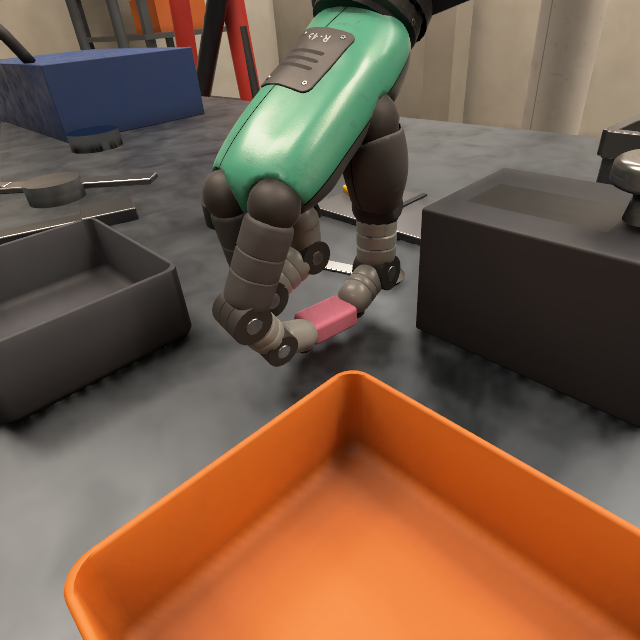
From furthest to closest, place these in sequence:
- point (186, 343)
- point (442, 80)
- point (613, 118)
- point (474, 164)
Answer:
point (442, 80) → point (613, 118) → point (474, 164) → point (186, 343)

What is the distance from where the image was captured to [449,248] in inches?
9.70

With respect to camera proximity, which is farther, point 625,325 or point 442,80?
point 442,80

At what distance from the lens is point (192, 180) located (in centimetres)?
60.3

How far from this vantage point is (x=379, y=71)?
21.2 cm

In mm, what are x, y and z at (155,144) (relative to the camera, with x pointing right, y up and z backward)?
(-287, 306, -801)

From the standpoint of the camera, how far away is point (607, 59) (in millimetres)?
3058

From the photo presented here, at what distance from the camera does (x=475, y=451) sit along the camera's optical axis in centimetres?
15.5

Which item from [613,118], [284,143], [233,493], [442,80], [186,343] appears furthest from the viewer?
[442,80]

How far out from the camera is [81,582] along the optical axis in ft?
0.415

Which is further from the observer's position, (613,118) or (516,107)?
(516,107)

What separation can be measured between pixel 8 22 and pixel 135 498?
183.01 inches

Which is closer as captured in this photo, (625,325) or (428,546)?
(428,546)

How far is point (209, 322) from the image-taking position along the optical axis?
0.316 metres

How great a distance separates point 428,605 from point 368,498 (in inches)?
1.74

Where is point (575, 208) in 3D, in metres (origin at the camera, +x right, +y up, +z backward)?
(0.129, 0.056, -0.232)

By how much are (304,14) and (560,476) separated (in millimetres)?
5509

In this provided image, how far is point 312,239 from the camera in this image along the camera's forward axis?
0.829 feet

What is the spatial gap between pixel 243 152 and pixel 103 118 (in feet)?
2.781

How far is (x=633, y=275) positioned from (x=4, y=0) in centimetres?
473.3

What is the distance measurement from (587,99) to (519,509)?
393.1cm

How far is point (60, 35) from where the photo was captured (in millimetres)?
3748

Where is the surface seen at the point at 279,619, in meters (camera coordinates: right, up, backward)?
(-0.013, -0.099, -0.152)
